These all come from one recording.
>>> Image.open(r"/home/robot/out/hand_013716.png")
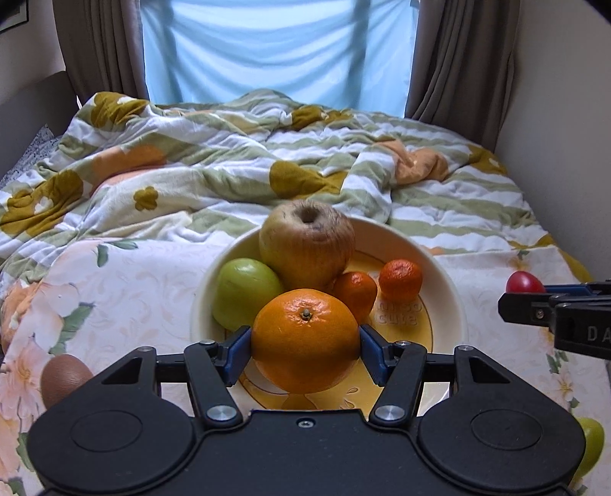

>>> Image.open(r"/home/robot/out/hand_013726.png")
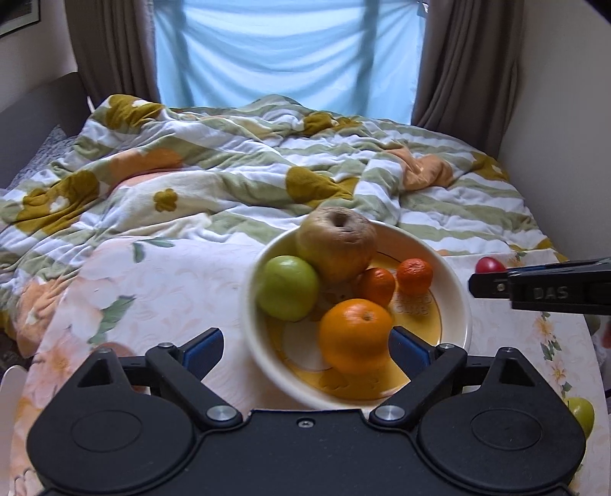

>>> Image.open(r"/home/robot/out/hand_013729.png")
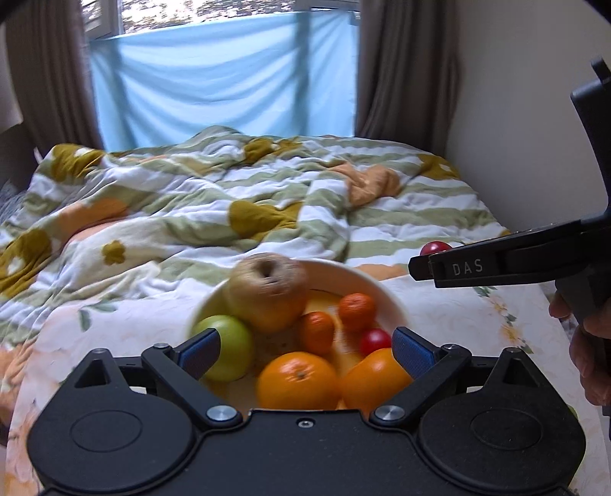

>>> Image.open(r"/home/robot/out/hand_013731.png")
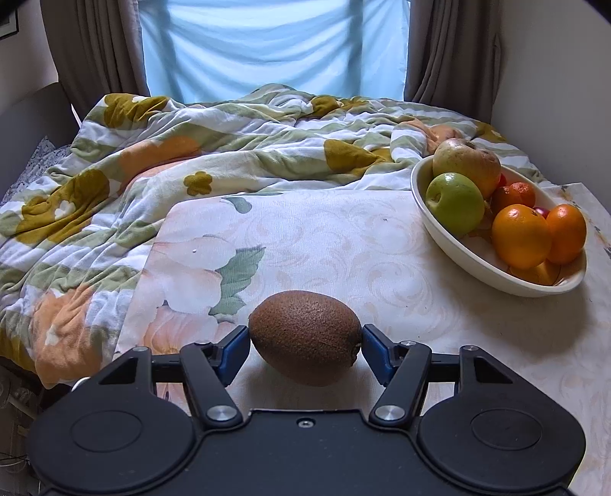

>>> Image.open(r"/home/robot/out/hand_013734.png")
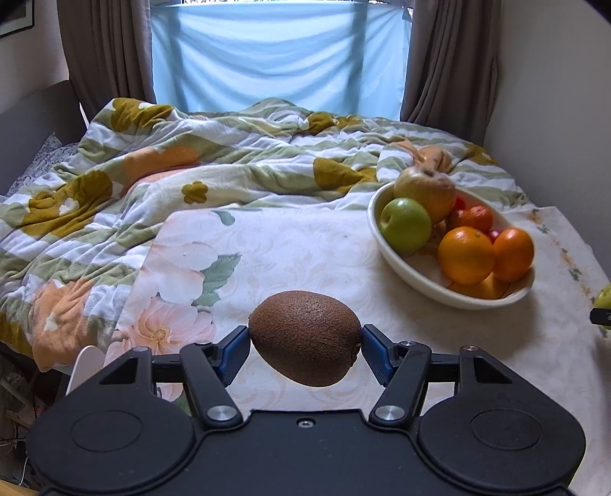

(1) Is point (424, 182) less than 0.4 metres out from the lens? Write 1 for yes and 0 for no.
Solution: 1
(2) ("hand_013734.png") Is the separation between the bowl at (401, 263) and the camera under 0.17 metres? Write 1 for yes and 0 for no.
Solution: 0
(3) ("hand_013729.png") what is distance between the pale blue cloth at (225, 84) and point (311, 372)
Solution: 1.351 metres
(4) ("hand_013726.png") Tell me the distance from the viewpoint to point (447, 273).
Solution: 0.249 metres
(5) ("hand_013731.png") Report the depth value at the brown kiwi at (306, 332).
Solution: 0.125 metres
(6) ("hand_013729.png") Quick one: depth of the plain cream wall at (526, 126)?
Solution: 0.626 metres
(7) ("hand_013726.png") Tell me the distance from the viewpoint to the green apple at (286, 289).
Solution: 0.213 metres
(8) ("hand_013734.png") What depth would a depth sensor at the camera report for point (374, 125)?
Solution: 1.005 metres
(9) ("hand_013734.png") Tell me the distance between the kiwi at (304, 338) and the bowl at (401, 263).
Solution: 0.135 metres
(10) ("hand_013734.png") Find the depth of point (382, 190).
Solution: 0.305 metres
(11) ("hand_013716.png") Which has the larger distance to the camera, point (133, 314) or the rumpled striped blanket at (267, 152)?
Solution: the rumpled striped blanket at (267, 152)
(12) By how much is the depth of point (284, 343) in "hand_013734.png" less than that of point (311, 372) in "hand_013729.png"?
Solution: 0.056 metres
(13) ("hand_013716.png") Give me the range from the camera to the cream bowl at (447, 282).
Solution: 0.208 metres
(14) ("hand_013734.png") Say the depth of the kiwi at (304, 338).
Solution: 0.123 metres
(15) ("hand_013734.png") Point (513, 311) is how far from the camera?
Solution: 0.235 metres
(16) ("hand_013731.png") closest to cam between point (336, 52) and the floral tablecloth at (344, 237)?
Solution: the floral tablecloth at (344, 237)
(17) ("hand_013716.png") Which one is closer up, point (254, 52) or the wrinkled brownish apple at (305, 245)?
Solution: the wrinkled brownish apple at (305, 245)
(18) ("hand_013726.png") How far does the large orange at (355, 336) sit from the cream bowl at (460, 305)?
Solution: 0.113 metres
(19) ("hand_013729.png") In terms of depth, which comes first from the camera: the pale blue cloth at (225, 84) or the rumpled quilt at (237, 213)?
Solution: the rumpled quilt
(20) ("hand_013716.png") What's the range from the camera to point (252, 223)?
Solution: 0.564 metres
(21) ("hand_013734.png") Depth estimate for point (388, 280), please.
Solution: 0.259 metres
